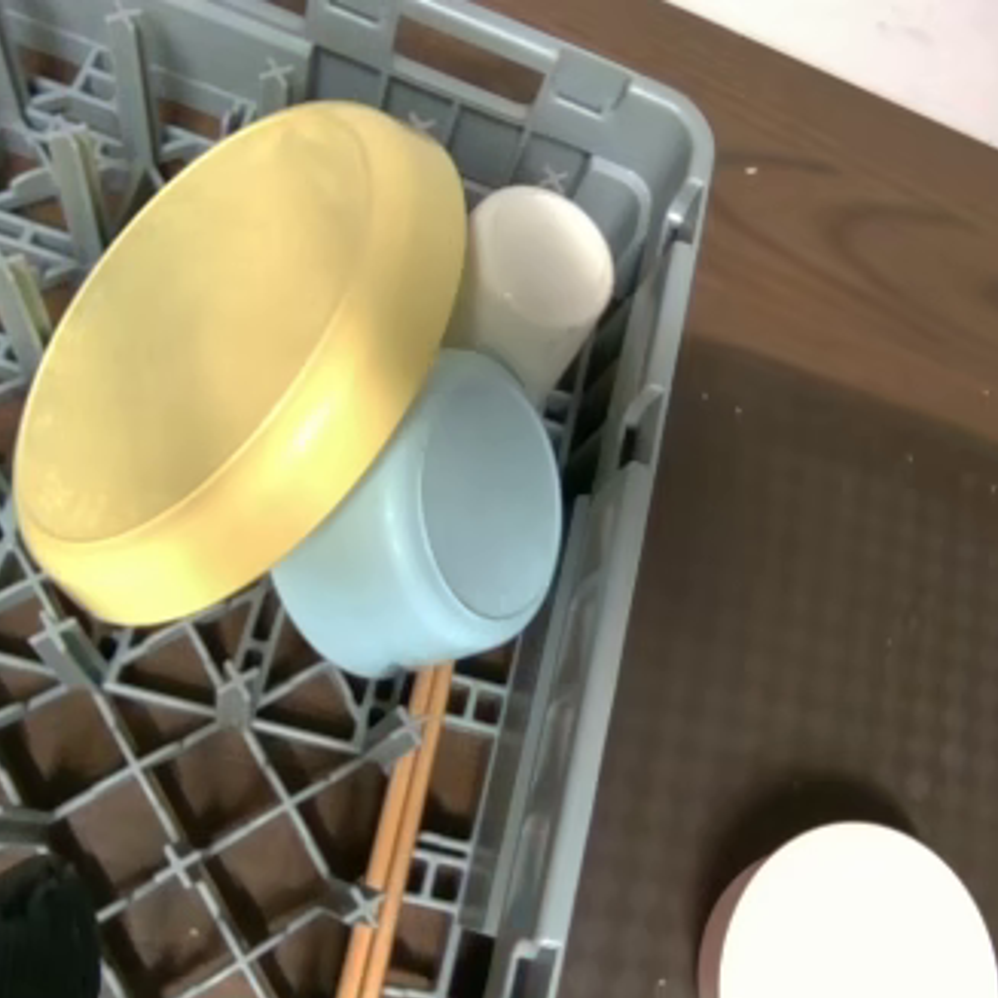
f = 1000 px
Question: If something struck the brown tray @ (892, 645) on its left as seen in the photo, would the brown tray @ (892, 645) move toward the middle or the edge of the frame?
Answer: The edge

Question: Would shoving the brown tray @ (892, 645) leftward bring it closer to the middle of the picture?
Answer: Yes

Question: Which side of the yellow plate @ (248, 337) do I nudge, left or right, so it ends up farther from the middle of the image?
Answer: Right

